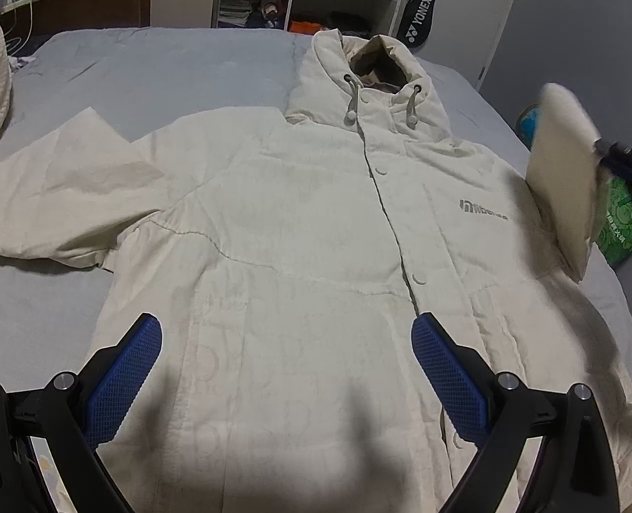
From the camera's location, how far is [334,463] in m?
0.13

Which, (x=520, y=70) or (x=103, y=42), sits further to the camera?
(x=520, y=70)

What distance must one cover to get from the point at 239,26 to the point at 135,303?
68.74 inches

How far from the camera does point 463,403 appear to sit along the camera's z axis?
71 mm

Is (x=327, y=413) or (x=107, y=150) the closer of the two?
(x=327, y=413)

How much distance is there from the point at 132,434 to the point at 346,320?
0.484 ft

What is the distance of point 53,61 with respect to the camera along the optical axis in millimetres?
459

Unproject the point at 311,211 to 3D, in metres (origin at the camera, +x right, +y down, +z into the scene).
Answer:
(-0.004, -0.039, 0.262)

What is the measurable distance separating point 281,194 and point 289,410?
18.1 cm

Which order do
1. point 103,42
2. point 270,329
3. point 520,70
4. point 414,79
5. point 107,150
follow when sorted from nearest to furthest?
point 270,329, point 107,150, point 414,79, point 103,42, point 520,70

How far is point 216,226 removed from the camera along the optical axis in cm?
22.1

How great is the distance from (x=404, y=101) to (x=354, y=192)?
177 mm

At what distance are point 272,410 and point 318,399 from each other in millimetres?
26

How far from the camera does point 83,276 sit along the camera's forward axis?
0.19 metres

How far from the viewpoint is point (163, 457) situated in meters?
0.11

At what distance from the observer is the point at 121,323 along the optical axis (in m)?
0.15

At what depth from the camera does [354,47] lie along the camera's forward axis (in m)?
0.43

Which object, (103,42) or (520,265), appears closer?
(520,265)

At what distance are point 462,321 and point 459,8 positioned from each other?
2.19 m

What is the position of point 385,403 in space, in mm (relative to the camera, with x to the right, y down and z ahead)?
(42, 86, 159)

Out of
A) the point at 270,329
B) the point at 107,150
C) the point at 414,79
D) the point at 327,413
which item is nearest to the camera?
the point at 327,413

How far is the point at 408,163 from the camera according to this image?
13.19 inches

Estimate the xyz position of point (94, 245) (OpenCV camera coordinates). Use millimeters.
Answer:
(-173, -6, 193)
